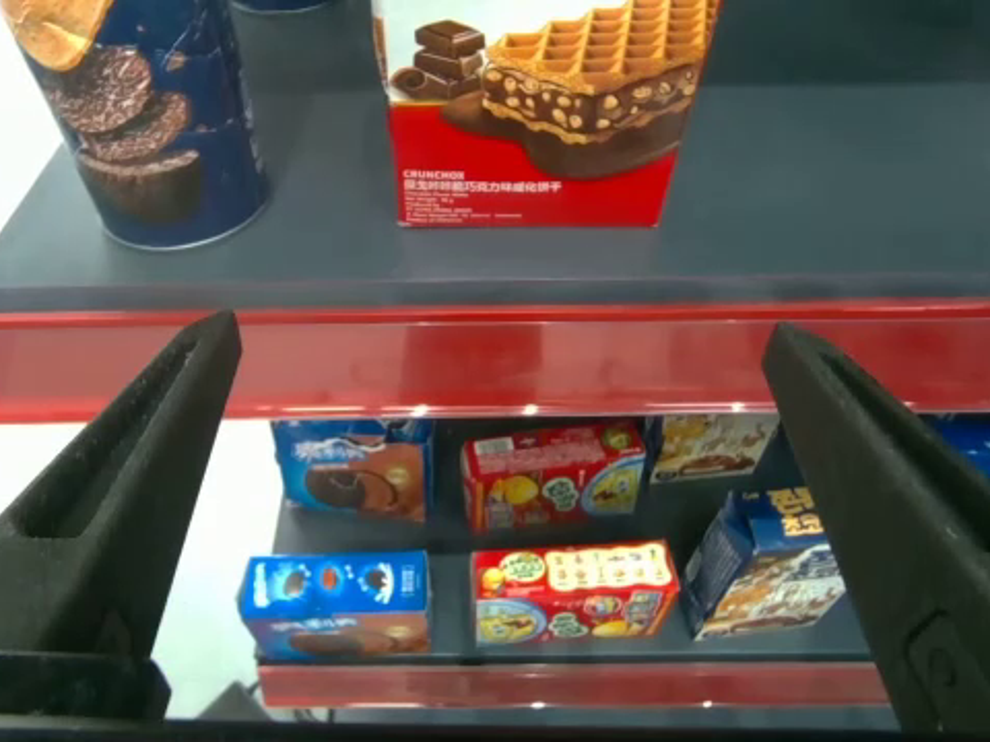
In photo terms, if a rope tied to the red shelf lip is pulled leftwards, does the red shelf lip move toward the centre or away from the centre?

toward the centre

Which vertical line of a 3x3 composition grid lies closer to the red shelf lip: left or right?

right

